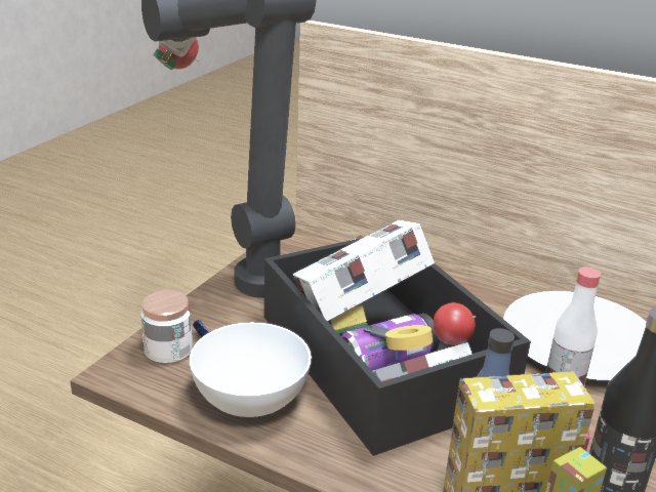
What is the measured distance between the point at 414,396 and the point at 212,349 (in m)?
0.33

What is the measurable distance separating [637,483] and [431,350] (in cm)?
39.4

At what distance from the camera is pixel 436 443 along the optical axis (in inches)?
44.59

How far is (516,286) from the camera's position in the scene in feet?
5.21

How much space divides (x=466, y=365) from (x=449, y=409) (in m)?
0.07

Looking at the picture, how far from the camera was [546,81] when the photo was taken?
1391mm

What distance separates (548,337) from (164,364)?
0.66m

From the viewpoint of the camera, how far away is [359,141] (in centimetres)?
162.6

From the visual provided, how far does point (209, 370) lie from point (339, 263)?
0.26 m

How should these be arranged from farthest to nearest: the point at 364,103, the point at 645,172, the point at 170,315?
the point at 364,103, the point at 645,172, the point at 170,315

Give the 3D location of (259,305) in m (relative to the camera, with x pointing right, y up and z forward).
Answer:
(-0.123, -0.109, 1.429)

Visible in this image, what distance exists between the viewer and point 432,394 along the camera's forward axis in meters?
1.10

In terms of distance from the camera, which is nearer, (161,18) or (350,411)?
(350,411)

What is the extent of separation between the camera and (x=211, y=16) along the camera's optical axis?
124.2 centimetres

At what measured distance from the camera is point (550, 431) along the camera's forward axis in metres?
0.91

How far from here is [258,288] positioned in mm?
1439

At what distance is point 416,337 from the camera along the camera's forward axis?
116.2 cm

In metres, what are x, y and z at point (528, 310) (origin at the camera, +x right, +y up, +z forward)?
(0.362, -0.116, 1.426)

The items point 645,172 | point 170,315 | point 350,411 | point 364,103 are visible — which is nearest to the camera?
point 350,411

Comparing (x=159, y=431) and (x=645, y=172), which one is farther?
(x=645, y=172)

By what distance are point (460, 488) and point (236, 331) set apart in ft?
1.49

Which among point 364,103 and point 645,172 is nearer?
point 645,172

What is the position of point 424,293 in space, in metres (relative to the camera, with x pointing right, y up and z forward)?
(0.169, -0.083, 1.376)
